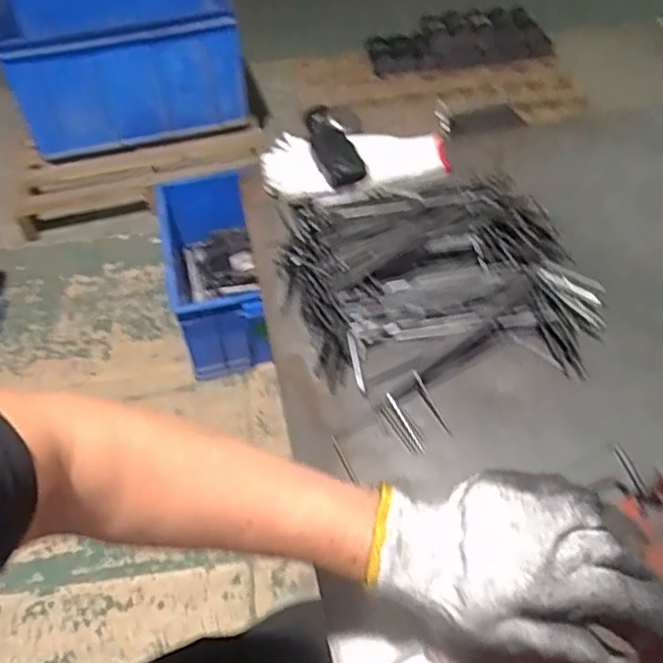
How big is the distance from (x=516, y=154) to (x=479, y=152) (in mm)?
52

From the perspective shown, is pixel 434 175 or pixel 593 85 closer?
pixel 434 175

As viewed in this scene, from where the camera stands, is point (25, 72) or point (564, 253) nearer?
point (564, 253)

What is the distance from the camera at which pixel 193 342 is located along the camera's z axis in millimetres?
1461

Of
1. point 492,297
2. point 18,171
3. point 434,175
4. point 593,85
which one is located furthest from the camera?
point 593,85

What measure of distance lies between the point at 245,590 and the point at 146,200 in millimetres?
1316

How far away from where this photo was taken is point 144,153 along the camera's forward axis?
84.67 inches

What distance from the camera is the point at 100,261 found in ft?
6.155

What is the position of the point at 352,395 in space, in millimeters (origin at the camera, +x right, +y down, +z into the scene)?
(18, 55, 564)

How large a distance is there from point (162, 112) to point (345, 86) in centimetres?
65.8

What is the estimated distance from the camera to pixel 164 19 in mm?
1919

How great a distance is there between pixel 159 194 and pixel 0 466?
154.6cm

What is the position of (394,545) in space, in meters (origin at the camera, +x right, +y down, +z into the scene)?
(0.035, 0.119, 0.363)

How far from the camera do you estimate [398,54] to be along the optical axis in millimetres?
2232

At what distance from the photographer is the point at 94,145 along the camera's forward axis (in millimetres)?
2149

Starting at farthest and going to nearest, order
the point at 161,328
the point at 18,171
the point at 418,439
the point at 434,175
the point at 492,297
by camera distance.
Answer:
the point at 18,171, the point at 161,328, the point at 434,175, the point at 492,297, the point at 418,439

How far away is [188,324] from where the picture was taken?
1.438m

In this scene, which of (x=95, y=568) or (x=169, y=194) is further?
(x=169, y=194)

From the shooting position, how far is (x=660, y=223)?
0.676m

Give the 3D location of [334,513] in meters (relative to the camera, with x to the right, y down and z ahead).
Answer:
(0.002, 0.101, 0.365)

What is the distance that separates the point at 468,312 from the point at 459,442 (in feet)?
0.433

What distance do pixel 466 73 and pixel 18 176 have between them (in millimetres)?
1553

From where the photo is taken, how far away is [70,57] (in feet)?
6.385
